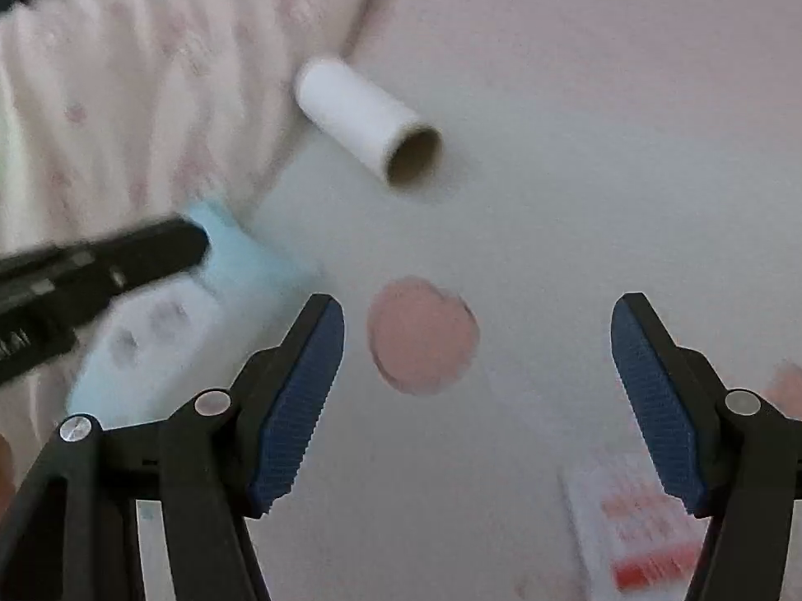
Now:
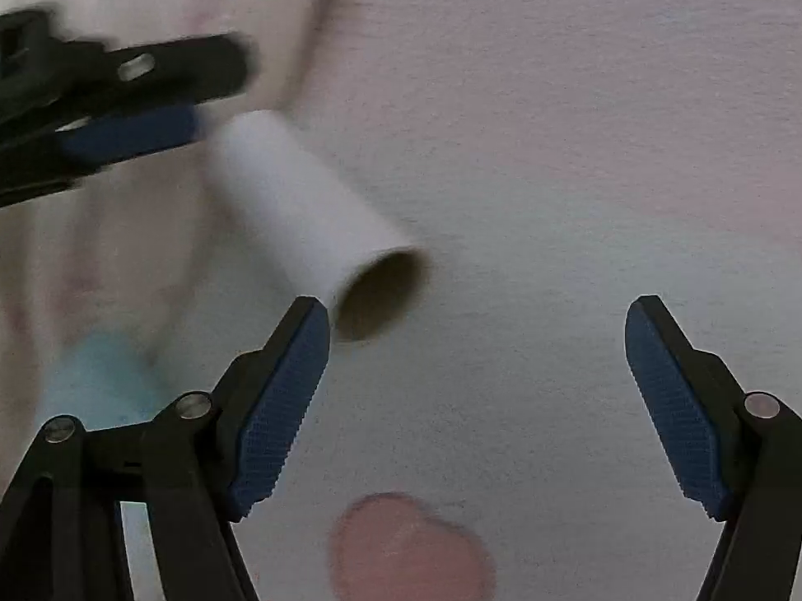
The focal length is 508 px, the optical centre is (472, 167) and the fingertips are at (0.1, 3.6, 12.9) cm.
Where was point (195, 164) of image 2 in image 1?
[283, 86]
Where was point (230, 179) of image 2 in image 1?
[307, 96]
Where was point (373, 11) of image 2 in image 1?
out of view
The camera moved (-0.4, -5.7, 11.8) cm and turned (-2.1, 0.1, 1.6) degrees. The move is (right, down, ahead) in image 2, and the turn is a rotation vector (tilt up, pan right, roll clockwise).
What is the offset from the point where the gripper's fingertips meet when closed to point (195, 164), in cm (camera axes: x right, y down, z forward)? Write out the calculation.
Match in image 1: (283, 86)
Lens distortion: too large to triangulate
Depth by eye ≈ 18.0 cm
Right of the camera ≈ -11.0 cm
Down from the camera ≈ -0.1 cm
From the fingertips = (right, down, depth) − fingertips = (-11.0, -0.1, 18.0) − (0.1, 3.6, 12.9) = (-11.1, -3.7, 5.1) cm
If I closed now, would that point be between the fingertips? no
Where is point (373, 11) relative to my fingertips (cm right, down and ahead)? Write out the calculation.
Match in image 1: out of view, so can't triangulate
Depth by eye ≈ 21.0 cm
Right of the camera ≈ -4.3 cm
Down from the camera ≈ -6.7 cm
From the fingertips = (right, down, depth) − fingertips = (-4.3, -6.7, 21.0) − (0.1, 3.6, 12.9) = (-4.4, -10.3, 8.1) cm
If I closed now, would that point be between the fingertips? no
